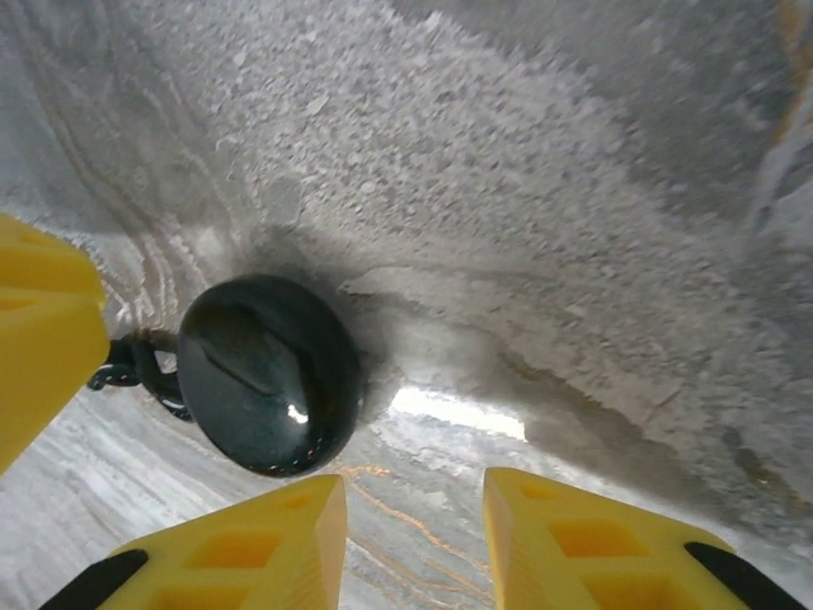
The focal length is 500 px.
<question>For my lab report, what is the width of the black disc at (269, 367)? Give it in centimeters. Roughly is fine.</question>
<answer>Approx. 5 cm.</answer>
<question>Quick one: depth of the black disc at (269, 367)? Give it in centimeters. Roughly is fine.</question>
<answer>Approx. 10 cm.</answer>
